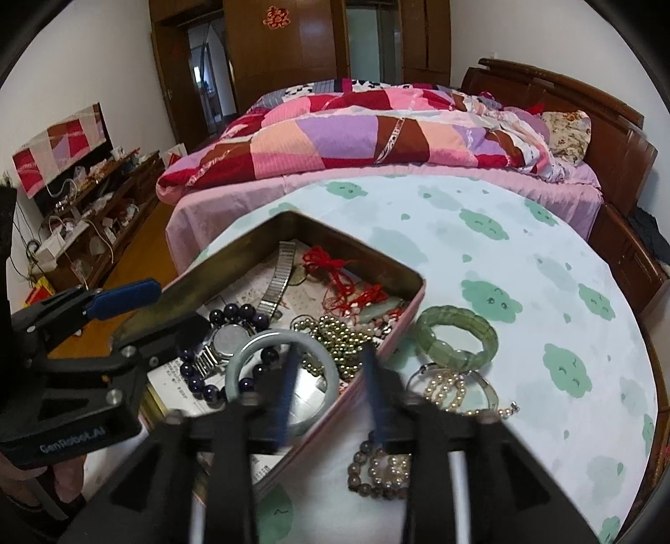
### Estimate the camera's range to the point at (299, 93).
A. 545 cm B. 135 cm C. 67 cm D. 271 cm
B

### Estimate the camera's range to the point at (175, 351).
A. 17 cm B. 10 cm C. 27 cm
B

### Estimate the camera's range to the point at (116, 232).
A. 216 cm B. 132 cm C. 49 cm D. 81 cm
B

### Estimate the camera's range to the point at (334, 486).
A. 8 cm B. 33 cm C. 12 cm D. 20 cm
C

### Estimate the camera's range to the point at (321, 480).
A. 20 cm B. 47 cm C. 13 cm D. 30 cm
C

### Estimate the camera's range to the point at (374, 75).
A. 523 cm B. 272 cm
B

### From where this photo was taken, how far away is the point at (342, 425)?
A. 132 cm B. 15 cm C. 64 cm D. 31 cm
B

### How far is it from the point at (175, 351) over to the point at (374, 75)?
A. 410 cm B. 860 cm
A

